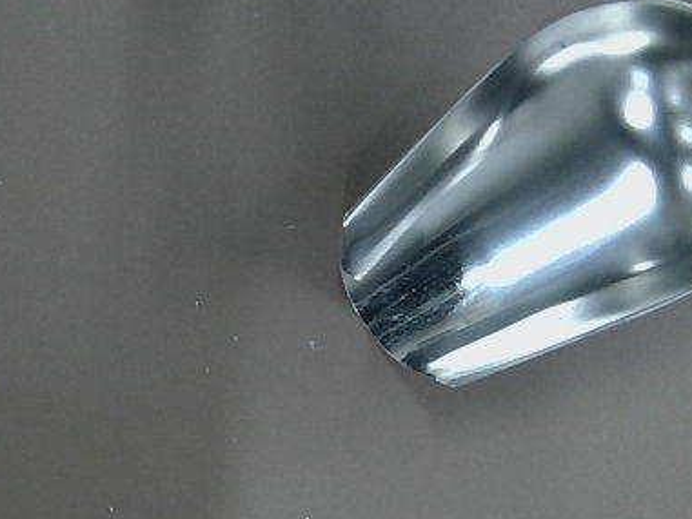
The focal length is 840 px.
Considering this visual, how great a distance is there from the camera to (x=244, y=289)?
11.79 inches

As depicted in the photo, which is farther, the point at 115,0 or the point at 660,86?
the point at 115,0

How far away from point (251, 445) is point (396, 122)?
0.417 feet

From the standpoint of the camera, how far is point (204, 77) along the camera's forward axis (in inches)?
12.00

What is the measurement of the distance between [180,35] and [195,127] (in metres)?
0.034

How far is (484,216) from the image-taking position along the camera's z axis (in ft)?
0.931

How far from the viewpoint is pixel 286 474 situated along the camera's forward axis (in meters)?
0.295

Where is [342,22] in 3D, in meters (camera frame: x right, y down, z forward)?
(-0.001, -0.085, 0.308)

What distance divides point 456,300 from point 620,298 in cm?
5.3

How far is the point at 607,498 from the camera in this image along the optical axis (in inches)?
11.76

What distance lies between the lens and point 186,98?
0.304 meters

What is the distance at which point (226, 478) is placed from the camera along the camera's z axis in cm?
29.4

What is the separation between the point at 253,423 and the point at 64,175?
111 millimetres

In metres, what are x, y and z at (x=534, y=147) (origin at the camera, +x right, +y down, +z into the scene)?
(0.062, -0.037, 0.282)

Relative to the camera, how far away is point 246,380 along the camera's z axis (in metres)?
0.297

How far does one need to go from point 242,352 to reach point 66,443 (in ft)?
0.231

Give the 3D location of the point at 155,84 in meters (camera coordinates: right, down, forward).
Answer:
(-0.068, -0.062, 0.304)

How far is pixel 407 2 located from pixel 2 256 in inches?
6.73

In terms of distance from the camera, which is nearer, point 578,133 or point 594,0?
point 578,133

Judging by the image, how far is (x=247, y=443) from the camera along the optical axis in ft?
0.969
